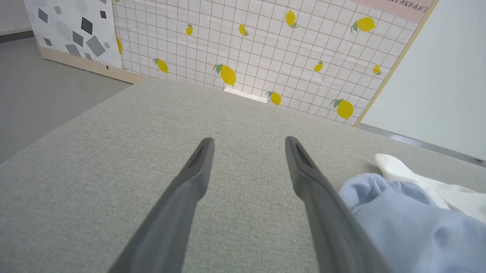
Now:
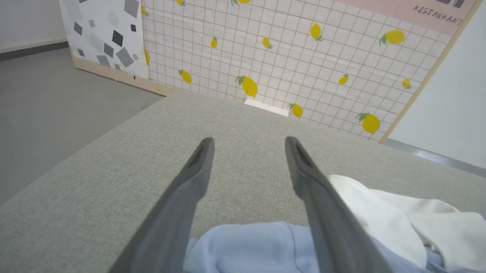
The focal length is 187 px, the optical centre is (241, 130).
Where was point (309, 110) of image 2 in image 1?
[286, 97]
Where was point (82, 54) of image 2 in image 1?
[50, 44]
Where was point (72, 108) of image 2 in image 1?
[40, 101]
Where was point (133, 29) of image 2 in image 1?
[103, 16]
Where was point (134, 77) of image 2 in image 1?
[107, 67]
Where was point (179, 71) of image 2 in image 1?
[154, 60]
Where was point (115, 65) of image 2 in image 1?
[86, 54]
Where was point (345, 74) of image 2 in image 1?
[320, 61]
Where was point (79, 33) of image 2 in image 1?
[45, 21]
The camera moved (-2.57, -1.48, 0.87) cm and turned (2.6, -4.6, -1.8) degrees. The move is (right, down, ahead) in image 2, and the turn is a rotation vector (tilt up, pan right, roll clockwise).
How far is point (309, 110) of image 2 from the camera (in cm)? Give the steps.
In image 1: (286, 97)
Lens distortion: small
With the camera's turn undone = (286, 97) rotated by (-2.6, 4.6, 1.8) degrees = (303, 107)
Parallax in x = 303 - 309 = -6 px, too small to triangulate
Depth by eye: about 91.2 cm
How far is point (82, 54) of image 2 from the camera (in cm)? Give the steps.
In image 1: (50, 44)
Lens distortion: too large to triangulate
Depth by eye: about 110.1 cm
